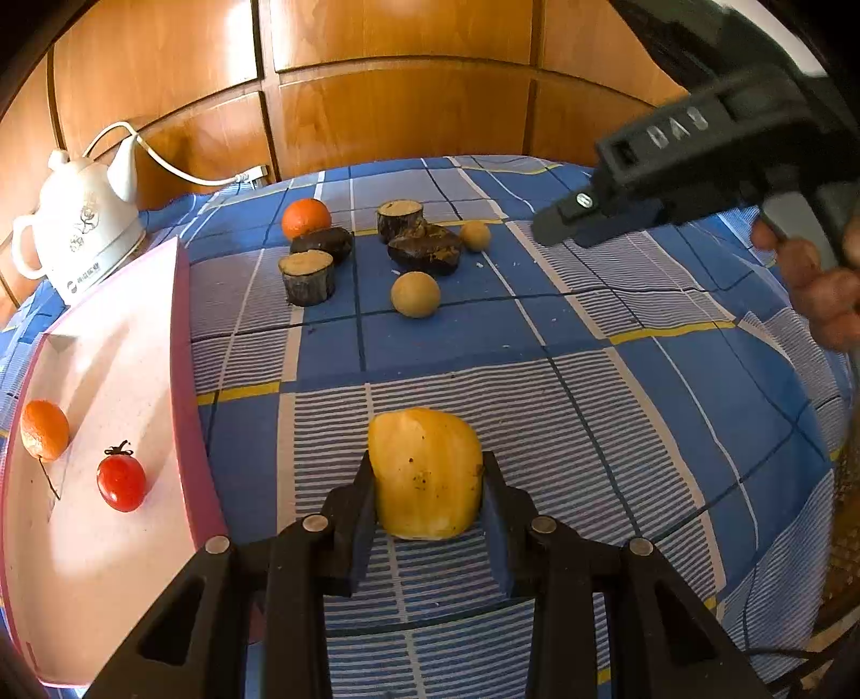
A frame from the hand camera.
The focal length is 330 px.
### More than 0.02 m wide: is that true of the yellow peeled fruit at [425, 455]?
Yes.

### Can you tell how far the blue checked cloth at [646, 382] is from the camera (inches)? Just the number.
6.1

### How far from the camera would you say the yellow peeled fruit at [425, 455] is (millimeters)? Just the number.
99

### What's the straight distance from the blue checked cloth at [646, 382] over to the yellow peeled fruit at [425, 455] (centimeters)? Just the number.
13.5

